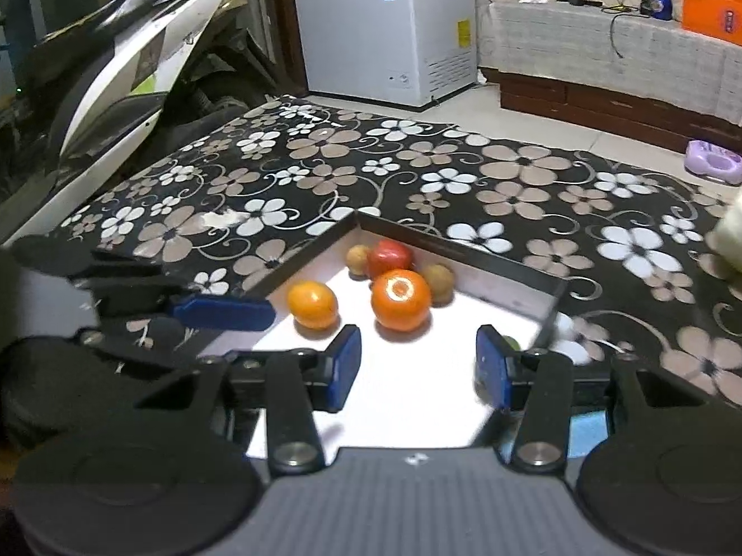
In this photo, the way the scooter must go, left or right, to reach the red fruit at pixel 391,258 is right.
the depth move for the scooter to reach the red fruit at pixel 391,258, relative to the camera, is closer
Measured against the black-rimmed white tray at pixel 454,251, the scooter falls to the left in the image.
the on-screen vertical direction for getting the red fruit at pixel 391,258 to the scooter is up
In this picture, the scooter is positioned, with respect to the yellow-orange fruit at pixel 313,306, to the left.
